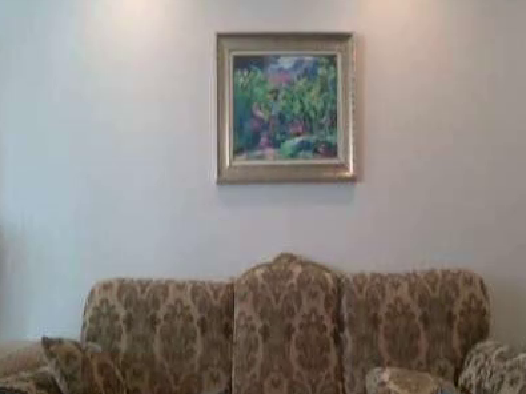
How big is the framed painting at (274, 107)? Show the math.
Physical span ≈ 79.9 cm
Opposite edges: (217, 107), (356, 107)
Span in pixels = 356 − 217 = 139 px
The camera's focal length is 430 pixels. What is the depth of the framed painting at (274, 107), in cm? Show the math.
Depth = focal length × physical span / span in pixels = 430 × 79.9 / 139 = 247.2 cm
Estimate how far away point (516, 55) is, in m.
2.557
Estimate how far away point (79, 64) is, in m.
2.488
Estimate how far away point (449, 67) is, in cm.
254.9
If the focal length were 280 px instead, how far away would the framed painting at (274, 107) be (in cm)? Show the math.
Depth = focal length × physical span / span in pixels = 280 × 79.9 / 139 = 160.9 cm
